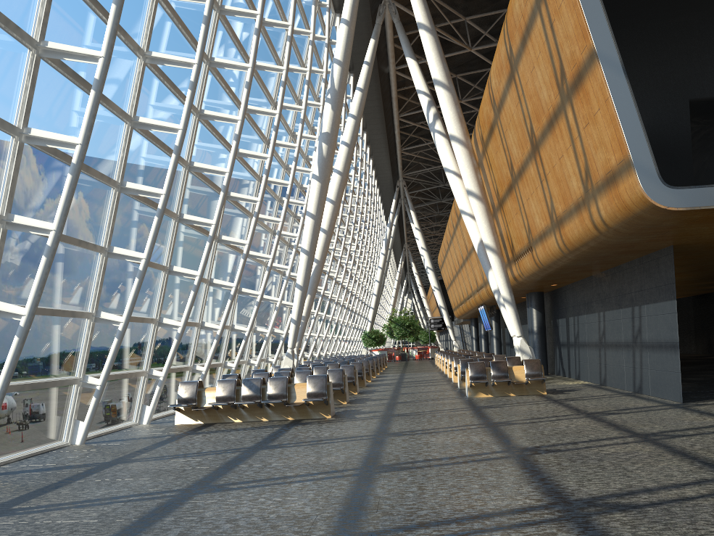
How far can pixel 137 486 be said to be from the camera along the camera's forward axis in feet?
22.4

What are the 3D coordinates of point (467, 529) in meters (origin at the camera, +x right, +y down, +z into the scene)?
(0.83, 1.95, 4.61)

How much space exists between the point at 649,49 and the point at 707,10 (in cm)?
134

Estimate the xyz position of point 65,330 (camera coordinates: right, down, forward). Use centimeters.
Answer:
(-462, 99, 1006)

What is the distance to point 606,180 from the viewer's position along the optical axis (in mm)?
10151

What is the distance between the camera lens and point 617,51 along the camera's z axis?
9.26 m

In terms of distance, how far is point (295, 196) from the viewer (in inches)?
963

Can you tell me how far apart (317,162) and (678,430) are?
13.7 metres

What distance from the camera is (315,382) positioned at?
12826 mm

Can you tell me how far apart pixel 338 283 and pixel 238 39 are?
25.5 meters

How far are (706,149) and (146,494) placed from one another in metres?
16.3

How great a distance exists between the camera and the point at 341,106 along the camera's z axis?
19829 millimetres

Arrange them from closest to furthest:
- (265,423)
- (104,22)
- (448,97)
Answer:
1. (104,22)
2. (265,423)
3. (448,97)

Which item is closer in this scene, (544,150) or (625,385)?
(544,150)

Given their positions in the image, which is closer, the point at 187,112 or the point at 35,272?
the point at 35,272

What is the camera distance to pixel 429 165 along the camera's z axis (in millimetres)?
56580

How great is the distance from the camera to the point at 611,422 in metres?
9.93

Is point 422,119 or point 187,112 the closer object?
point 187,112

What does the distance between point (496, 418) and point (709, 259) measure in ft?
25.0

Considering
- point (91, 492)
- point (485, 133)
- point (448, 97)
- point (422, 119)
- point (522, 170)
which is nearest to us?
point (91, 492)

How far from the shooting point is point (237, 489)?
638cm

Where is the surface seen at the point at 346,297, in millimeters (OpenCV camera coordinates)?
(-741, 2132, 46633)

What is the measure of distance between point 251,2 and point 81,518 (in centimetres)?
1350
